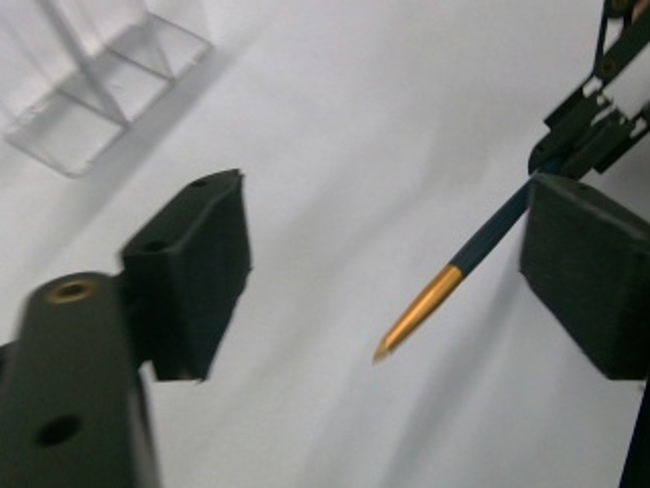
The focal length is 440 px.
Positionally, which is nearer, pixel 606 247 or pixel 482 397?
pixel 606 247

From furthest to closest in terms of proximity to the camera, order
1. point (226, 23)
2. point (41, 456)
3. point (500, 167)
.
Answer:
point (226, 23) > point (500, 167) > point (41, 456)

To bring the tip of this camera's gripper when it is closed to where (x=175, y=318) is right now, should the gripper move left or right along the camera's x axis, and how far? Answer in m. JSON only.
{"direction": "left", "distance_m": 0.040}

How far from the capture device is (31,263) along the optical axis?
0.235 metres

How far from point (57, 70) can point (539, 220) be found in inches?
11.20

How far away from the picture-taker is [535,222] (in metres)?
0.104

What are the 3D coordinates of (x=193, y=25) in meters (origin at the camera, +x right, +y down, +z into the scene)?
(-0.083, -0.139, 0.287)

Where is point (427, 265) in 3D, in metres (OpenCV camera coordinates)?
(0.055, 0.011, 0.231)

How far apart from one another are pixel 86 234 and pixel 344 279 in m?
0.138

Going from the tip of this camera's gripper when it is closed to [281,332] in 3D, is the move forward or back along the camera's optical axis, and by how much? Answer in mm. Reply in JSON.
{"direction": "forward", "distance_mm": 110}

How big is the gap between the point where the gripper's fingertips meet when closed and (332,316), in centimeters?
12.1

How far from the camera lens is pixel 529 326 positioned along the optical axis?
216 millimetres

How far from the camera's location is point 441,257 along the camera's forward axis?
0.233 metres

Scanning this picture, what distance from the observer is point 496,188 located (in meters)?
0.252

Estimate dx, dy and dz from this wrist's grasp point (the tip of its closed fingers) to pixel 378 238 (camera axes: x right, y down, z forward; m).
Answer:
(0.016, 0.002, 0.131)

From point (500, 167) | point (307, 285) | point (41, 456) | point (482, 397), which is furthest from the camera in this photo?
point (500, 167)

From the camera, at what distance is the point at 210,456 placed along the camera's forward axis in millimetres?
194

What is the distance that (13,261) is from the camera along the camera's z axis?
23.5 cm

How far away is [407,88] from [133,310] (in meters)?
0.251

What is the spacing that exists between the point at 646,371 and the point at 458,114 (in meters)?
0.226

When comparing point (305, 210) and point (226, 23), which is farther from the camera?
point (226, 23)

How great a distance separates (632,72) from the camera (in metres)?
0.292

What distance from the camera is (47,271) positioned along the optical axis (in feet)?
0.764

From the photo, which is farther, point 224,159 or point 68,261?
point 224,159

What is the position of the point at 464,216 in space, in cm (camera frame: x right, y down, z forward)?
(7.9, -1.5, 24.4)

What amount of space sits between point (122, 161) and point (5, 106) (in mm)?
72

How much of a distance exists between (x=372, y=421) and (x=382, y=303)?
0.184 feet
